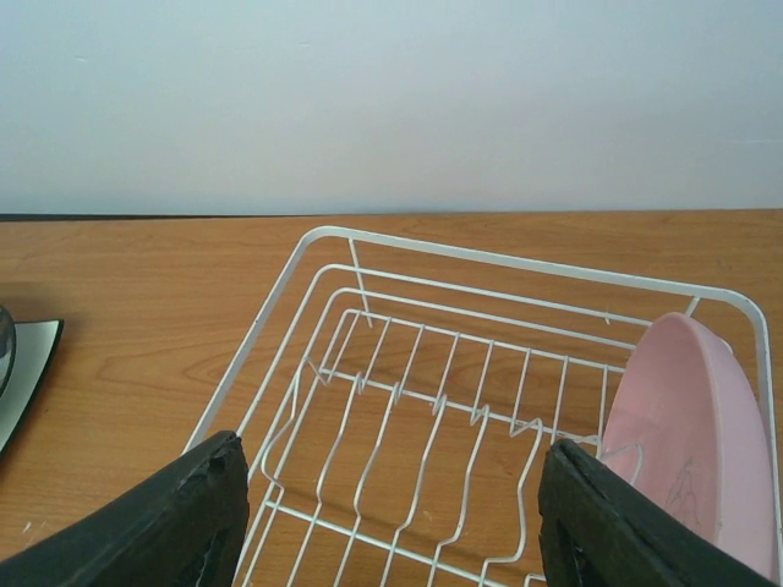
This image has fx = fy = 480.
* **the pink plate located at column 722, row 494 sideways correction:** right 0.108 m
* **the rack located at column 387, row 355 sideways correction:** left 0.009 m
* **in-hand camera vertical offset from the gripper axis to the pink plate:** down 0.059 m
* **remaining stroke from the fingertips to the rack:** 0.285 m
* **camera range to the pink plate:** 0.157 m
